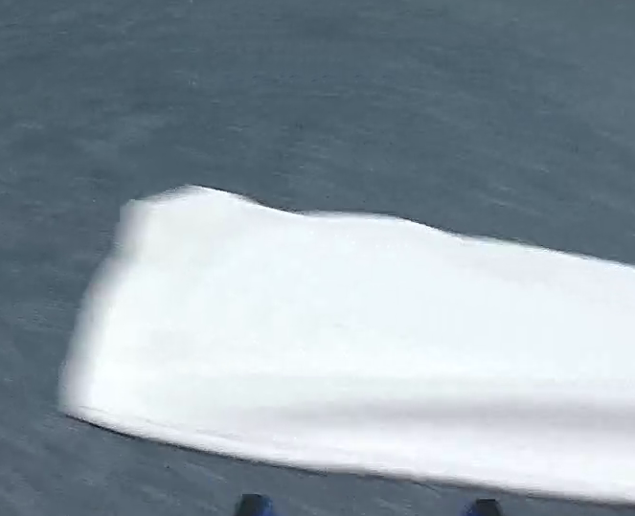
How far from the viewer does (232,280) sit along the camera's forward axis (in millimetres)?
220

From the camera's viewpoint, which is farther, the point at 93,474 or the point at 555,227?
the point at 555,227

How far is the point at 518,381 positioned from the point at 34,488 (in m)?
0.175

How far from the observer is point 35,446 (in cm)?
18.0

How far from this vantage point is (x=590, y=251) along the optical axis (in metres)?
0.273

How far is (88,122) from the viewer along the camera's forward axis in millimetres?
282

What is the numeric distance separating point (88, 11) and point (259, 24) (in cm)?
11.6

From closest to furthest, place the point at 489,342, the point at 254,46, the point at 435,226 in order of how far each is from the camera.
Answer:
the point at 489,342
the point at 435,226
the point at 254,46

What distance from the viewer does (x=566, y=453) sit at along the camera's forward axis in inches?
7.48

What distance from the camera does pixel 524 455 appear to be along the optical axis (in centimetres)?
18.9

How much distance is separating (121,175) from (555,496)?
22.7 cm

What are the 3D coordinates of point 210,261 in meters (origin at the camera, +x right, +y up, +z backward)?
(-0.041, -0.001, -0.226)

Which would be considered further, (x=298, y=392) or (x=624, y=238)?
(x=624, y=238)

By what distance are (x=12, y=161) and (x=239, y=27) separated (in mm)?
165

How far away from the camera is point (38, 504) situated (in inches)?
6.63

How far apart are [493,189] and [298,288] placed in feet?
0.420

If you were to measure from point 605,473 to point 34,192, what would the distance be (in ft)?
0.875

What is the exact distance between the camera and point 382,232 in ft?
0.808

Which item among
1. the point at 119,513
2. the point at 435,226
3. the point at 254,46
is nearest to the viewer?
the point at 119,513

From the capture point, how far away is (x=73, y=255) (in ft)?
0.756

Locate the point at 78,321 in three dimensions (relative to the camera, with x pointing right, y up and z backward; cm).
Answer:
(-9.1, -2.1, -21.0)

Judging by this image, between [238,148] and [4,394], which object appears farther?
[238,148]

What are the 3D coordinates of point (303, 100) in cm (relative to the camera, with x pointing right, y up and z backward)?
(-0.8, 8.5, -31.1)
